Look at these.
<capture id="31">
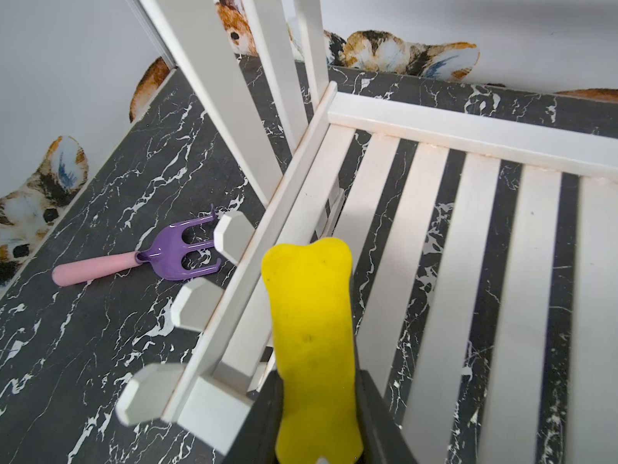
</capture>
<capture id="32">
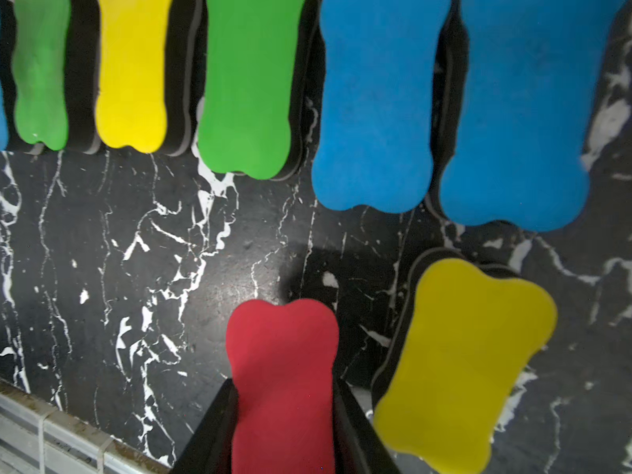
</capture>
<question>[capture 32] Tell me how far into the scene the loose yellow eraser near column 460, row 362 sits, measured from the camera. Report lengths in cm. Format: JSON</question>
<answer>{"estimate_cm": 9.4}</answer>
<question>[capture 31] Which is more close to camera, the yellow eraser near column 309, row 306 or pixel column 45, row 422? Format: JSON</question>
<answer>{"estimate": "yellow eraser near column 309, row 306"}</answer>
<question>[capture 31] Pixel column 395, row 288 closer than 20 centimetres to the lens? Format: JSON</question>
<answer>{"estimate": true}</answer>
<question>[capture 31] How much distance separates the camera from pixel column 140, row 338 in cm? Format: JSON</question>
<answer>{"estimate_cm": 29.8}</answer>
